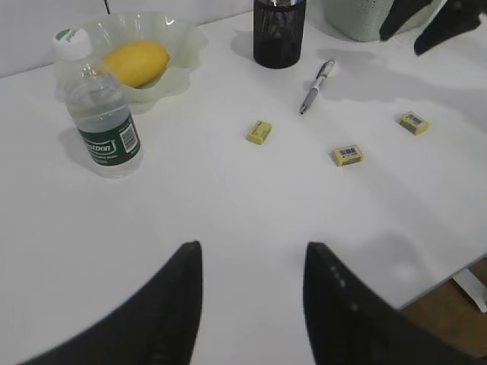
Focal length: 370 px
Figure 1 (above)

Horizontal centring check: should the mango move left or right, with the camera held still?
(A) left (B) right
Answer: B
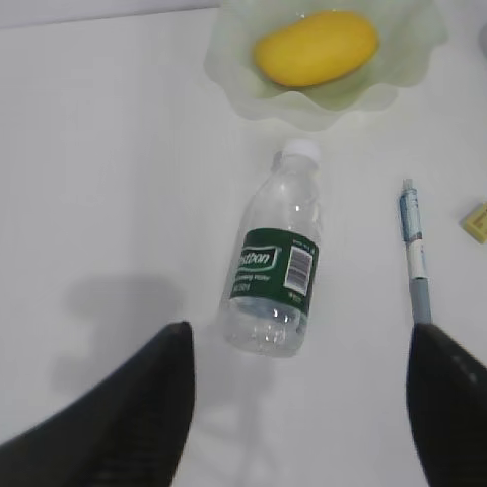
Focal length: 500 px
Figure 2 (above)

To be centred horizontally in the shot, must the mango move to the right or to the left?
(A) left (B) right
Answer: A
